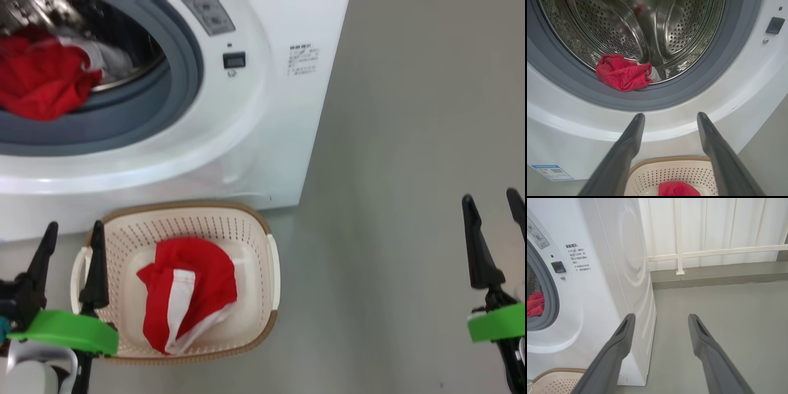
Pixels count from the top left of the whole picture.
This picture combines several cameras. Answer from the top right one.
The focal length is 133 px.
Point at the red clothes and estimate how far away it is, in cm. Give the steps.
Position in the image: (621, 73)
Edge pixels: (596, 65), (652, 82)
Span in the image = √((652 − 596)² + (82 − 65)²) = 59 px
Physical span ≈ 12.2 cm
Distance from the camera = focal length × physical span / span in the image = 133 × 12.2 / 59 = 27.5 cm
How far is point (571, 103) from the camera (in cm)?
23.0
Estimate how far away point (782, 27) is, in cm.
19.1
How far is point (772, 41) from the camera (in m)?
0.20
